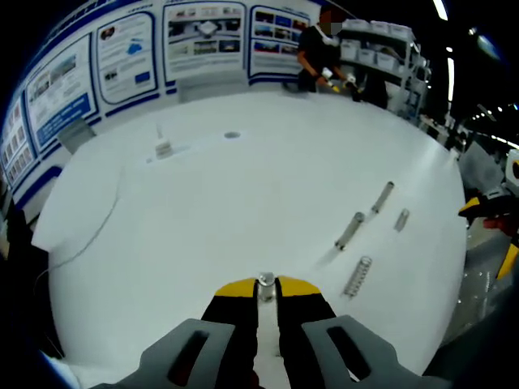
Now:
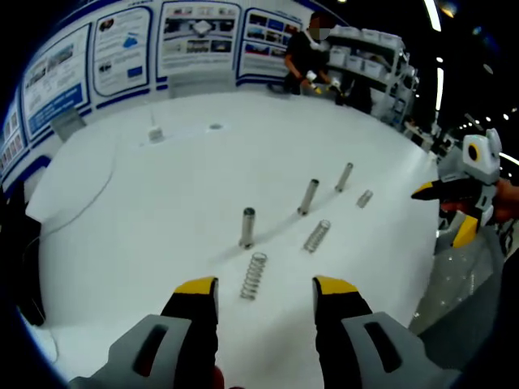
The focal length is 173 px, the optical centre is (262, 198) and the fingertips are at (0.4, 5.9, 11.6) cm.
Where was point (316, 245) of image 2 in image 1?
[357, 288]
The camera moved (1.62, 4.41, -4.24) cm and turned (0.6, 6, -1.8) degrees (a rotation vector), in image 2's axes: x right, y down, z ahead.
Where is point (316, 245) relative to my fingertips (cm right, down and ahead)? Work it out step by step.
Match in image 1: (357, 288)
Lens distortion: too large to triangulate
Depth ≈ 20.1 cm
Right of the camera ≈ 6.8 cm
Down from the camera ≈ 5.8 cm
Offset = (right, down, depth) - fingertips = (6.8, 5.8, 20.1) - (0.4, 5.9, 11.6) = (6.4, -0.1, 8.5) cm
Between the fingers? no
